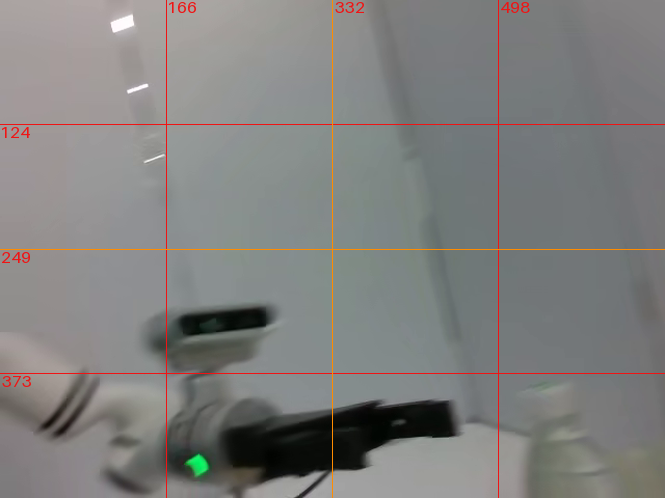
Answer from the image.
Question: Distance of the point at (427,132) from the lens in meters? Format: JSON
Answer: {"value_m": 1.006}

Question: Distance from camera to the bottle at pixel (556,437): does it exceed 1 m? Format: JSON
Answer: {"value": false}

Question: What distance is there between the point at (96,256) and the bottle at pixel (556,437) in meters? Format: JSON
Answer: {"value_m": 0.649}

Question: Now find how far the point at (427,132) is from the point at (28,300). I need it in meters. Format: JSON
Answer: {"value_m": 0.626}

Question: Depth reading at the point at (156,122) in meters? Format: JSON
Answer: {"value_m": 0.893}

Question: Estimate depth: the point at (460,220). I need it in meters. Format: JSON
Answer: {"value_m": 0.966}

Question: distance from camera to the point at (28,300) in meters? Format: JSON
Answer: {"value_m": 0.817}

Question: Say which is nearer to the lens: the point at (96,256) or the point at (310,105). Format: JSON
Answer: {"value": "point at (96,256)"}

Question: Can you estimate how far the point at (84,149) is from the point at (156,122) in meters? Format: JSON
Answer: {"value_m": 0.103}

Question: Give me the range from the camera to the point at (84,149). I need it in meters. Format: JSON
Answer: {"value_m": 0.856}

